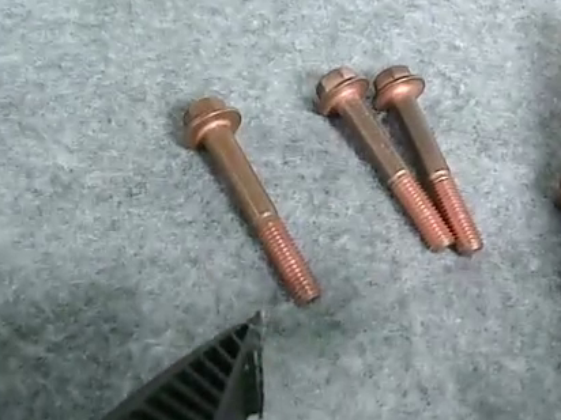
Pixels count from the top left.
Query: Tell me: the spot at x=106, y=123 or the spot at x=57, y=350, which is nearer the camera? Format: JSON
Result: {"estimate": "spot at x=57, y=350"}
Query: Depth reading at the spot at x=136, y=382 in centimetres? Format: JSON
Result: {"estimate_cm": 17.3}
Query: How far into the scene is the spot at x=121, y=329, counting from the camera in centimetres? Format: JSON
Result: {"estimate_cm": 18.1}
